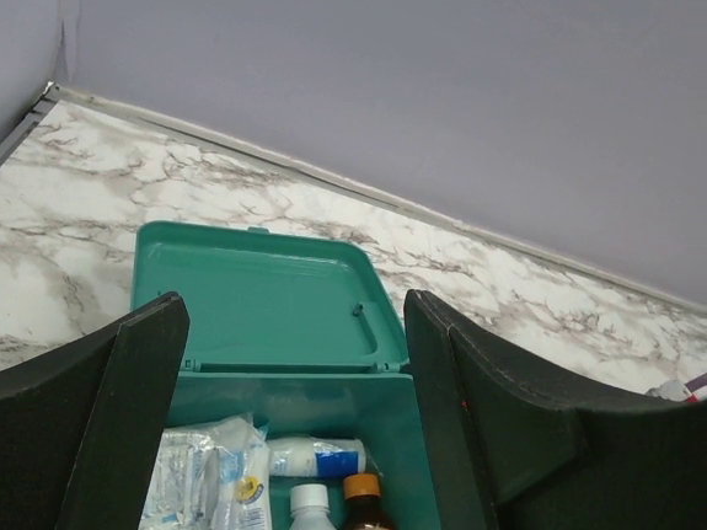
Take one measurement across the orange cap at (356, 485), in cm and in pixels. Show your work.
Real size ≈ 2.8 cm
Endpoints: (343, 487), (377, 484)
Size in pixels = √((377 - 343)² + (487 - 484)²) = 34 px
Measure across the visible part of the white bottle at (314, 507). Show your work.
Real size ≈ 2.8 cm
Endpoints: (292, 507), (328, 507)
Size in pixels = 328 - 292 = 36 px
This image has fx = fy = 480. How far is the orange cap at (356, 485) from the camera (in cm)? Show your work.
Depth = focal length × real size / size in pixels = 480 × 2.8 / 34 = 39.5 cm
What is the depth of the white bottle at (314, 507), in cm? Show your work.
Depth = focal length × real size / size in pixels = 480 × 2.8 / 36 = 37.3 cm
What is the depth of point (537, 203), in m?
0.702
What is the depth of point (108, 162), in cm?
55.6
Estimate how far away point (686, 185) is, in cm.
65.7
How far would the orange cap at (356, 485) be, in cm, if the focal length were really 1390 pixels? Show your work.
Depth = focal length × real size / size in pixels = 1390 × 2.8 / 34 = 114.5 cm
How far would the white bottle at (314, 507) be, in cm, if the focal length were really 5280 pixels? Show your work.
Depth = focal length × real size / size in pixels = 5280 × 2.8 / 36 = 410.7 cm
